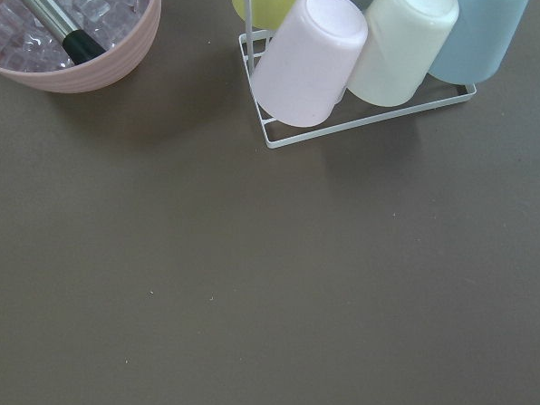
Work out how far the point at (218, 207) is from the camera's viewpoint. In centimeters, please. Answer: 42.5 cm
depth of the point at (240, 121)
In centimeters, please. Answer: 44.8 cm
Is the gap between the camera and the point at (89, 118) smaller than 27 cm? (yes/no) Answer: No
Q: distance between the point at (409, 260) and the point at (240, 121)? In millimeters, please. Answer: 223 mm
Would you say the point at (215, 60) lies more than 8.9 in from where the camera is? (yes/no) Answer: Yes
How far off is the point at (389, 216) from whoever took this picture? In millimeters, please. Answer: 422 mm
